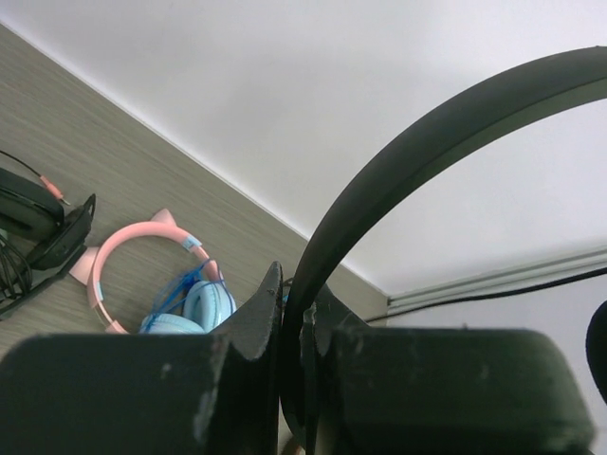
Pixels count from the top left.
Q: what depth is the point at (313, 76) at
A: 0.516m
Q: Using depth, how far is the point at (313, 76) from the point at (285, 367)?
A: 0.474m
Q: Would the point at (293, 91) be more than 0.9m from the camera in this shot?
A: no
Q: What's farther from the viewpoint: the point at (69, 393) or the point at (29, 177)?
A: the point at (29, 177)
Q: Could you estimate how far the point at (493, 100) is from the camera?
A: 0.076m
